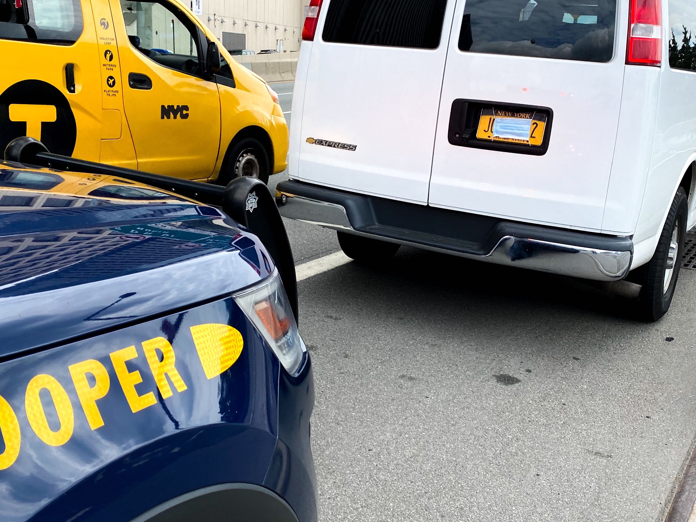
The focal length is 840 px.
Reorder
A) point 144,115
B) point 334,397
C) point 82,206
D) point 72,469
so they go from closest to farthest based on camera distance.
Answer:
point 72,469 → point 82,206 → point 334,397 → point 144,115

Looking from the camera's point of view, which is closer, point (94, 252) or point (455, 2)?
point (94, 252)

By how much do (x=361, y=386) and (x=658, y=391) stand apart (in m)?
1.49

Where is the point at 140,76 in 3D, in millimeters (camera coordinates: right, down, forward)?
(-1648, -1470, 6570)

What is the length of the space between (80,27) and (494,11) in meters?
3.28

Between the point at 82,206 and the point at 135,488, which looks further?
the point at 82,206

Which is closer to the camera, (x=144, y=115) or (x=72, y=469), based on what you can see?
(x=72, y=469)

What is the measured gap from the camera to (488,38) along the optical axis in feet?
14.5

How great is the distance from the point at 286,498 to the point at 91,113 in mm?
5216

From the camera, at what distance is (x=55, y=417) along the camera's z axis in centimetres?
115

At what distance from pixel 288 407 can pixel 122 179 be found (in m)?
1.09

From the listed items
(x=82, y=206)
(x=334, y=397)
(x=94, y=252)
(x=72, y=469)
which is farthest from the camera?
(x=334, y=397)

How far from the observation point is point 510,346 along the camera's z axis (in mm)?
4733

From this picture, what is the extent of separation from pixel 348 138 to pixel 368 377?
145cm

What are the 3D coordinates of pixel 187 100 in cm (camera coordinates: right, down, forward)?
(-137, -137, 705)

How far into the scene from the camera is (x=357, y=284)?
5680 mm

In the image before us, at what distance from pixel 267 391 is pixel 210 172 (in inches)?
243

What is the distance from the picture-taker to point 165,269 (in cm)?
143

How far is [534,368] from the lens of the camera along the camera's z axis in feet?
14.6

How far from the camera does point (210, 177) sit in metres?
7.53

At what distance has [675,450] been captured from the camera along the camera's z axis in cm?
365

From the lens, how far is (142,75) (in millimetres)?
6590

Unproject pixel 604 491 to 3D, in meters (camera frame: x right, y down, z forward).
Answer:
(0.99, 0.89, 3.27)
